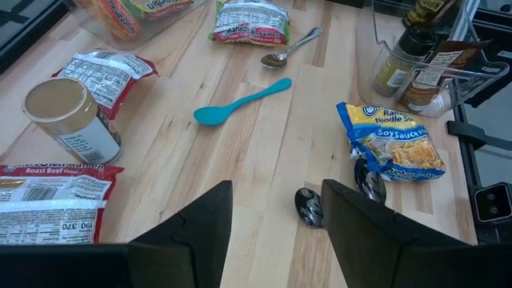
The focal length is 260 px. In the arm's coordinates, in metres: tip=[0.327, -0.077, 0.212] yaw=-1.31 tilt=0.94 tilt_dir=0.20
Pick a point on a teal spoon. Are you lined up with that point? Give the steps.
Teal spoon: pixel (210, 115)
Where the gripper would land if it went straight down: (251, 271)
Offset right in the image ≈ -0.063 m
Offset up in the image ≈ 0.205 m
Image right, in the arm's axes = (cos(yaw), sin(yaw)) = (cos(-1.31), sin(-1.31)) = (0.258, -0.966)
Image up, in the arm's axes = (-sin(yaw), cos(yaw)) = (0.966, 0.258)
Move = offset right * image right + offset up * image up = -0.063 * (0.258, -0.966) + 0.205 * (0.966, 0.258) = (0.182, 0.114) m
Target = tip + move = (0.327, -0.077) + (0.182, 0.114) = (0.509, 0.037) m
Length of the move = sqrt(0.182^2 + 0.114^2) = 0.215 m
Lined up (within 0.02 m)? 0.215 >= 0.02, so no
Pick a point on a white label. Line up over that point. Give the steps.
White label: pixel (91, 142)
Where the gripper would land if it went straight down: (251, 271)
Offset right in the image ≈ -0.185 m
Offset up in the image ≈ 0.120 m
Image right, in the arm's axes = (cos(yaw), sin(yaw)) = (cos(-1.31), sin(-1.31)) = (0.258, -0.966)
Image up, in the arm's axes = (-sin(yaw), cos(yaw)) = (0.966, 0.258)
Move = offset right * image right + offset up * image up = -0.185 * (0.258, -0.966) + 0.120 * (0.966, 0.258) = (0.068, 0.210) m
Target = tip + move = (0.327, -0.077) + (0.068, 0.210) = (0.395, 0.133) m
Length of the move = sqrt(0.068^2 + 0.210^2) = 0.221 m
Already lined up (within 0.02 m)? 0.221 >= 0.02, so no
